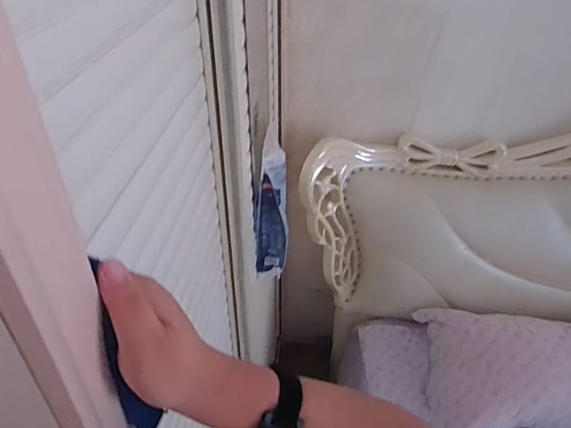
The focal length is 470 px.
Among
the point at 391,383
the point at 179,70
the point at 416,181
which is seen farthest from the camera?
the point at 416,181

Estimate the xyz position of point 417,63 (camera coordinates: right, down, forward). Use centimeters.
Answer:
(40.8, -46.1, 142.7)

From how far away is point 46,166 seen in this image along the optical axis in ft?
0.776

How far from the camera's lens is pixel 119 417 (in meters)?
0.336

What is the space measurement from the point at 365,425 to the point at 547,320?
4.250ft

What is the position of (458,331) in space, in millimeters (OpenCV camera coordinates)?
(512, 348, 1322)

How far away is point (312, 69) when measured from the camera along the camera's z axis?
4.933 feet

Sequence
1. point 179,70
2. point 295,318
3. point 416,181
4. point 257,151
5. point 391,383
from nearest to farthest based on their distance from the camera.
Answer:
point 179,70 < point 257,151 < point 391,383 < point 416,181 < point 295,318

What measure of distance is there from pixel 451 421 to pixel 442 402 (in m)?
0.062

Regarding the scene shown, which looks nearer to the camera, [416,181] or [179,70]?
[179,70]

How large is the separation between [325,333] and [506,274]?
0.850 meters

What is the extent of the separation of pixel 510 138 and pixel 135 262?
1.278 meters

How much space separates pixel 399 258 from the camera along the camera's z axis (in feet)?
5.265

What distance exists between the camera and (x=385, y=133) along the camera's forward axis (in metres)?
1.490

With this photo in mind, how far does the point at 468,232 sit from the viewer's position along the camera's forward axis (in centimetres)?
161.4

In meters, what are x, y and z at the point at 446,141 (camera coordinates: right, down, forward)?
(0.526, -0.236, 1.495)

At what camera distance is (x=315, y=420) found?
0.379 meters

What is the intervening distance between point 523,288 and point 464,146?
19.78 inches

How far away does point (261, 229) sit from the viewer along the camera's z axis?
3.899 feet

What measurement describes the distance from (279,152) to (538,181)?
3.070 feet

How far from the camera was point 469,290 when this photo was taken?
58.66 inches

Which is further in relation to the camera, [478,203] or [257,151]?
[478,203]
